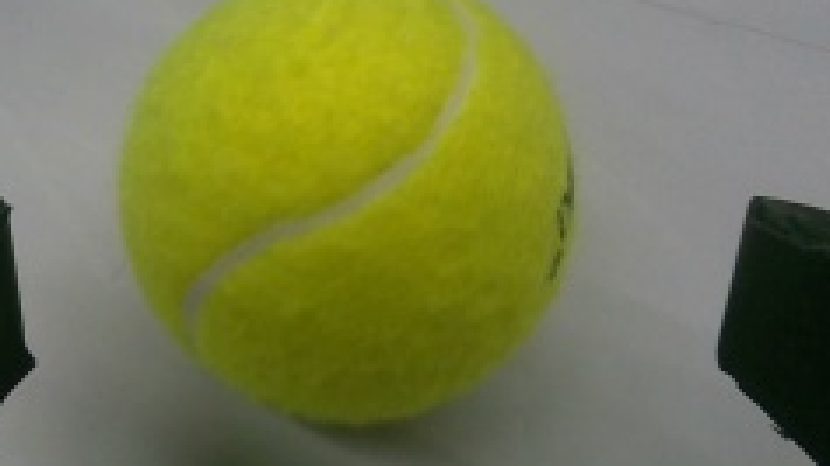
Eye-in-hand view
**Question:** what depth is the tennis ball at (348, 180) at
Measure in inches. Round it. Just the number.
**Answer:** 3

**Question:** How wide must the gripper open to fit around the tennis ball at (348, 180), in inches? Round it. Just the number.
**Answer:** 2

